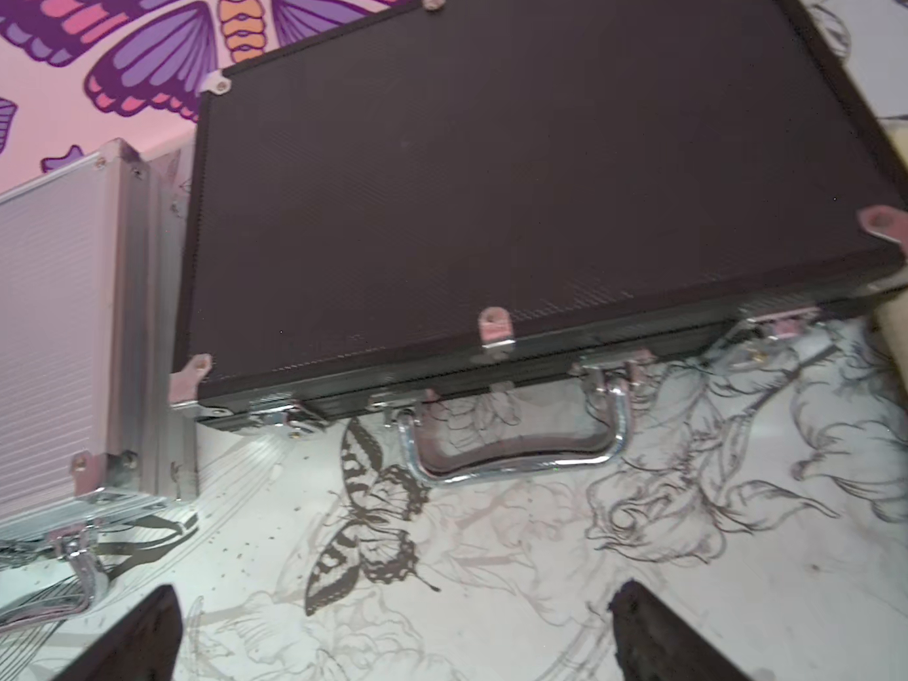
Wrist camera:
The black case at 596,152 lies ahead of the gripper tips, along the gripper axis, by fourteen centimetres.
The arm's lateral step to align the jaws with the silver case at 2,371 is twenty-one centimetres to the left.
The TCP must translate sideways to align with the black case at 596,152, by eight centimetres to the right.
The axial distance from the jaws to the silver case at 2,371 is fourteen centimetres.
For the arm to point straight at the black case at 596,152, its up/down shift in the gripper's own frame is eight centimetres up.
